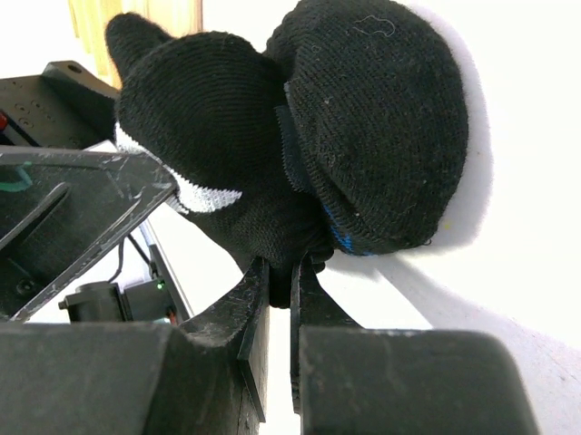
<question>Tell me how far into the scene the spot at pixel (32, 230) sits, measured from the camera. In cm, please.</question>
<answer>12.4 cm</answer>
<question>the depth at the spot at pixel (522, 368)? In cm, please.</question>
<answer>10.3 cm</answer>
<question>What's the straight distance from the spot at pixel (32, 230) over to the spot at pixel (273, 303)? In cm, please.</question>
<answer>9.1 cm</answer>
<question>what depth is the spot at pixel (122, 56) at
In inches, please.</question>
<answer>5.1 in</answer>
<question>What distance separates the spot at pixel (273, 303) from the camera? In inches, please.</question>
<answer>4.2 in</answer>
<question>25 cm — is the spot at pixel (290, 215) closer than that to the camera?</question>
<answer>yes</answer>
